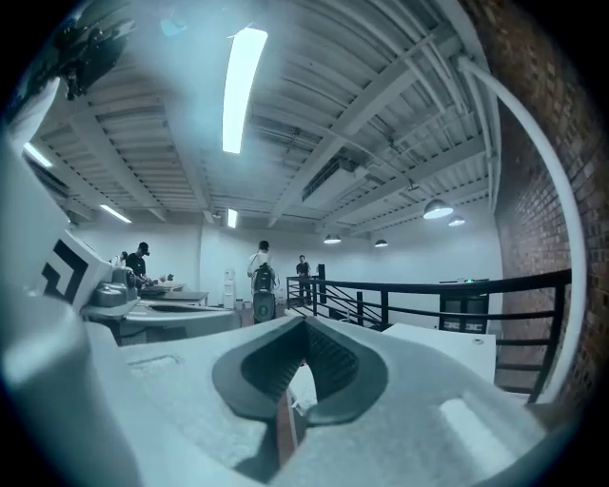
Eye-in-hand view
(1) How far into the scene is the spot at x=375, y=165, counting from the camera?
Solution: 1.94 metres.
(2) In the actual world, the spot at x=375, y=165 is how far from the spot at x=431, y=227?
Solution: 4.64 metres.
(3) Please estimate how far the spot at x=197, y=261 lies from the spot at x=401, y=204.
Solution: 6.51 metres.
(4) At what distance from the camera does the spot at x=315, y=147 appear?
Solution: 1.96 metres.
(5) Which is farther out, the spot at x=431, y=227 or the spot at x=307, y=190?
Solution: The spot at x=431, y=227.
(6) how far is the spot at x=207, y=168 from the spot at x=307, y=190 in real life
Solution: 2.06 metres.
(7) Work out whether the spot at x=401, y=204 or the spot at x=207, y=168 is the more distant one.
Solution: The spot at x=401, y=204.
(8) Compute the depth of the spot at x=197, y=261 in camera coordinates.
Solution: 3.68 metres.
